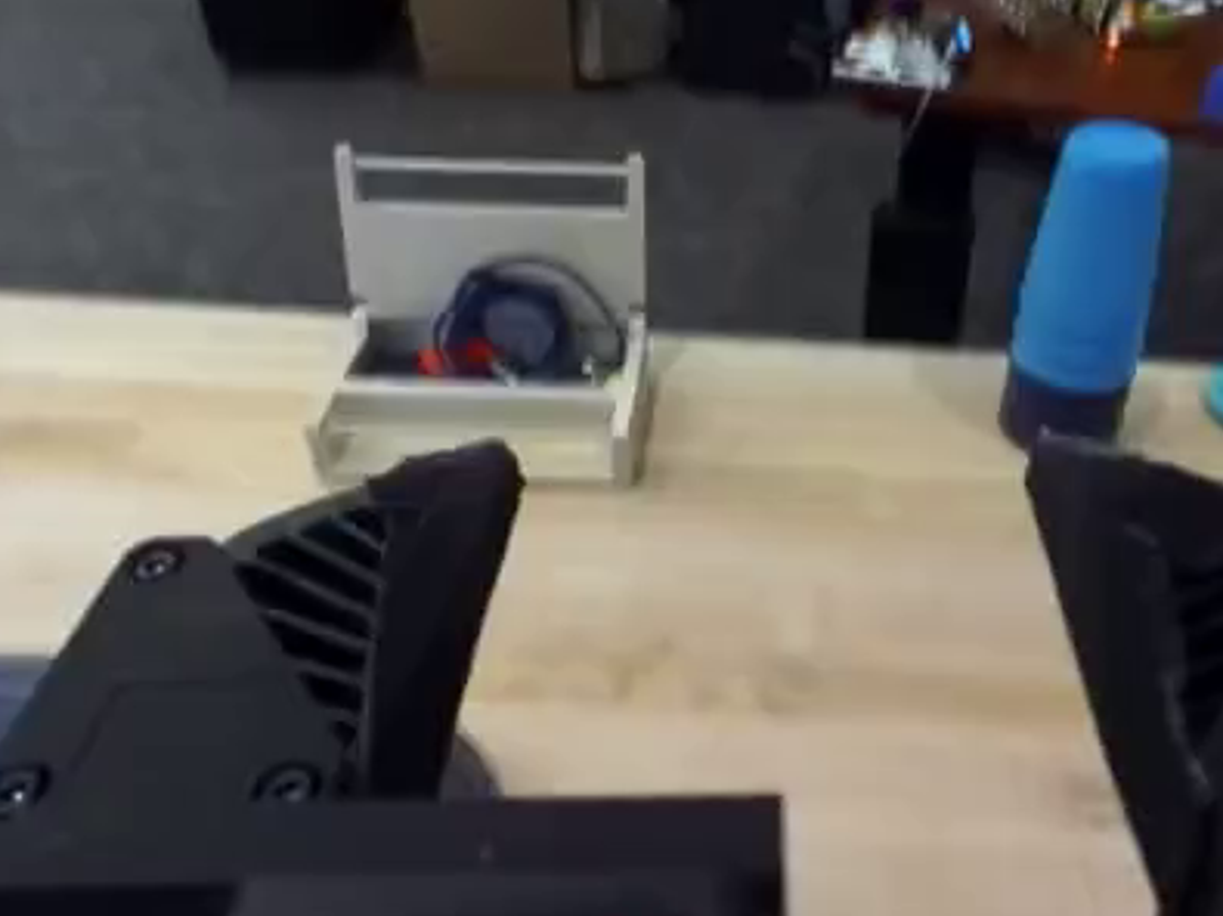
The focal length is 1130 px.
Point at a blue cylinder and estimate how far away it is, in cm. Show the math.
Location: (1094, 261)
Endpoints: (1025, 275), (1150, 297)
Size in pixels = √((1150 − 1025)² + (297 − 275)²) = 127 px
Real size ≈ 6.9 cm
Depth = focal length × real size ÷ size in pixels = 1130 × 6.9 ÷ 127 = 61.4 cm
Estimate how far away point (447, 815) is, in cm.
9.8
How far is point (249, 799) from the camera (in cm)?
10.5
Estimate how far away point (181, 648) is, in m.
0.125
